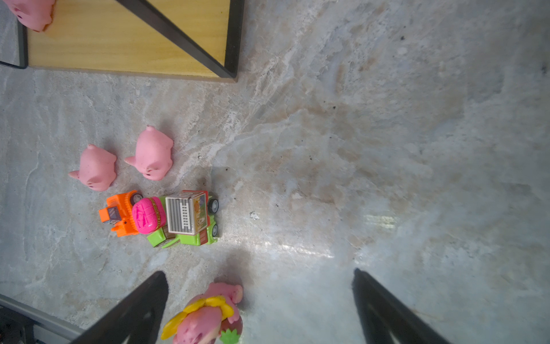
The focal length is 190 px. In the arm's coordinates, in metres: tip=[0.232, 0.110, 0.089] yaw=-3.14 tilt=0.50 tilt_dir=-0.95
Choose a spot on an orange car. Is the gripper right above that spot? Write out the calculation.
Orange car: pixel (115, 214)
Spot straight below the gripper: (286, 227)
Gap right in the image ≈ -0.165 m
Gap up in the image ≈ 0.004 m
Image right, in the arm's axes = (cos(yaw), sin(yaw)) = (cos(-3.14), sin(-3.14)) = (-1.000, -0.002)
Image up, in the arm's axes = (-sin(yaw), cos(yaw)) = (0.002, -1.000)
Move = gap right × image right + gap up × image up = -0.165 × (-1.000, -0.002) + 0.004 × (0.002, -1.000) = (0.165, -0.004) m
Goal = tip + move = (0.232, 0.110) + (0.165, -0.004) = (0.397, 0.106) m
Distance to move = √(0.165² + (-0.004)²) = 0.165 m
Lined up (within 0.02 m)? 0.165 ≥ 0.02, so no
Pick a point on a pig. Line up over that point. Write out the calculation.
Pig: pixel (151, 160)
Spot straight below the gripper: (286, 227)
Gap right in the image ≈ -0.120 m
Gap up in the image ≈ 0.054 m
Image right, in the arm's axes = (cos(yaw), sin(yaw)) = (cos(-3.14), sin(-3.14)) = (-1.000, -0.002)
Image up, in the arm's axes = (-sin(yaw), cos(yaw)) = (0.002, -1.000)
Move = gap right × image right + gap up × image up = -0.120 × (-1.000, -0.002) + 0.054 × (0.002, -1.000) = (0.120, -0.054) m
Goal = tip + move = (0.232, 0.110) + (0.120, -0.054) = (0.352, 0.056) m
Distance to move = √(0.120² + (-0.054)²) = 0.132 m
Already lined up (within 0.02 m)? 0.132 ≥ 0.02, so no
